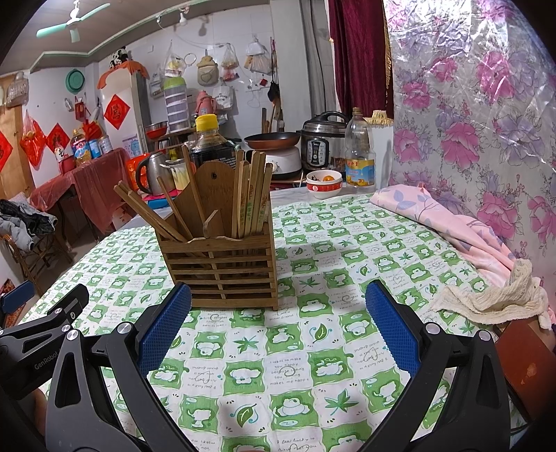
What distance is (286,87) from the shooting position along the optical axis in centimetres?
187.0

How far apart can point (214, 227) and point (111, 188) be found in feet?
6.370

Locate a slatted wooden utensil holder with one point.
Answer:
(223, 267)

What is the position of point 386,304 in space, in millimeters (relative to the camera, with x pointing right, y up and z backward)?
(47, -35, -80)

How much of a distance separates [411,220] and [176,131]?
2.136 metres

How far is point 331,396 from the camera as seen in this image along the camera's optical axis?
152 mm

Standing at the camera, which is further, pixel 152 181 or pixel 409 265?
pixel 152 181

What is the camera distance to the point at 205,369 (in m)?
0.191

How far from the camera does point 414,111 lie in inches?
17.40

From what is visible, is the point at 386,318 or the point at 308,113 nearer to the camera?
the point at 386,318

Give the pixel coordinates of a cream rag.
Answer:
(496, 299)

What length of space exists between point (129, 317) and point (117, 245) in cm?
35.6

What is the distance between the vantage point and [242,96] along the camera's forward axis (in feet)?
6.714

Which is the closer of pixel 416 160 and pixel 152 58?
pixel 416 160

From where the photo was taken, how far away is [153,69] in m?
1.735

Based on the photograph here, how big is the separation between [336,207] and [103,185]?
6.206ft

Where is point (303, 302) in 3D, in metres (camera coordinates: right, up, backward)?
(0.034, -0.110, -0.280)

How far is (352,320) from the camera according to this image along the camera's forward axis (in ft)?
0.779

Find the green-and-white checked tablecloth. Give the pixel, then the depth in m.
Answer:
[312,278], 0.326 m

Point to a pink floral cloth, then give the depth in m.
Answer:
[451, 222], 0.346 m

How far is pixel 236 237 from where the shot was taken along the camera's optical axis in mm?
240
